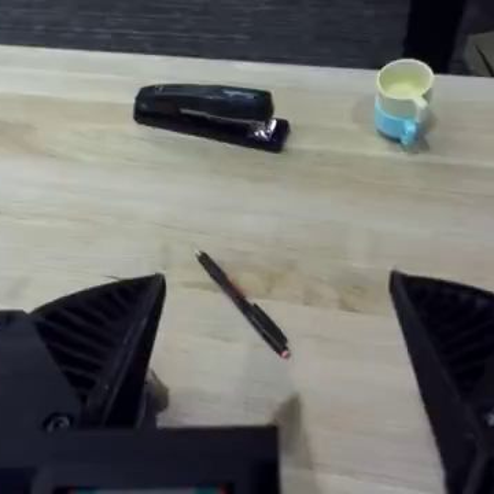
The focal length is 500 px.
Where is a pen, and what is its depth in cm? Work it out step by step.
Position in the image: (262, 324)
Endpoints: (196, 250), (290, 354)
Span in the image = sqrt((290 - 196)^2 + (354 - 250)^2) = 140 px
Real span: about 13.8 cm
Depth = focal length * real span / span in the image = 500 * 13.8 / 140 = 49.3 cm
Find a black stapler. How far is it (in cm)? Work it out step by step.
Position in the image: (224, 114)
Endpoints: (137, 95), (288, 125)
Span in the image = sqrt((288 - 137)^2 + (125 - 95)^2) = 154 px
Real span: about 17.5 cm
Depth = focal length * real span / span in the image = 500 * 17.5 / 154 = 56.8 cm
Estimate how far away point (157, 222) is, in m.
0.53
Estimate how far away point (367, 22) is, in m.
1.94
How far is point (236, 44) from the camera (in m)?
1.95
